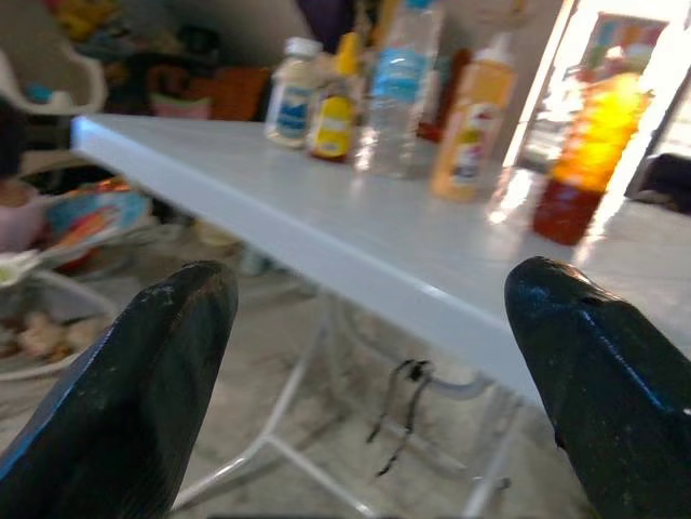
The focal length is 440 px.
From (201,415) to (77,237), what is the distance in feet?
3.99

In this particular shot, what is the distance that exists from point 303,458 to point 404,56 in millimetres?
733

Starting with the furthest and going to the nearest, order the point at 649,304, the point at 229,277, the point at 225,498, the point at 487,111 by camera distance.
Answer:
the point at 225,498, the point at 487,111, the point at 649,304, the point at 229,277

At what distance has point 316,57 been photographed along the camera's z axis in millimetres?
580

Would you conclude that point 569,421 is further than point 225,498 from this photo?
No

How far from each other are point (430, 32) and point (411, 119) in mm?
97

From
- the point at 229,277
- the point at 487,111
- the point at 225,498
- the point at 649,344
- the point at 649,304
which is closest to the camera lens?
the point at 649,344

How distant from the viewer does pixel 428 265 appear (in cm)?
33.3

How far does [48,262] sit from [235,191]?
2.582 ft

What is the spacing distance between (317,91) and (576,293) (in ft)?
1.81

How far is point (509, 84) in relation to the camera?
1.550 ft

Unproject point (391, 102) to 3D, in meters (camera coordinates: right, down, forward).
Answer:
(0.049, -0.184, 0.519)

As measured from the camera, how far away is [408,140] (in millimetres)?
547

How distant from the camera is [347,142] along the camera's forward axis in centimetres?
56.2

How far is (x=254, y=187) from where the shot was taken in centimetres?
40.5

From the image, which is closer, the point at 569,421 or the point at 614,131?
the point at 569,421

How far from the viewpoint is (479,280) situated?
331mm

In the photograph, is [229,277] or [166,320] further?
[229,277]

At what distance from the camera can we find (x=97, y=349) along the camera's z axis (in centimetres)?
6.4

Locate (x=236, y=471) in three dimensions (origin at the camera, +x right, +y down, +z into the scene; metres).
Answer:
(-0.235, 0.447, 0.913)

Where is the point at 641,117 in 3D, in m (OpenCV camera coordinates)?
(0.275, -0.132, 0.412)

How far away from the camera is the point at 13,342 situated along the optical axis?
1039 mm

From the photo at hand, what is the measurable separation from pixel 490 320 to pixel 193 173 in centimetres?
29.6
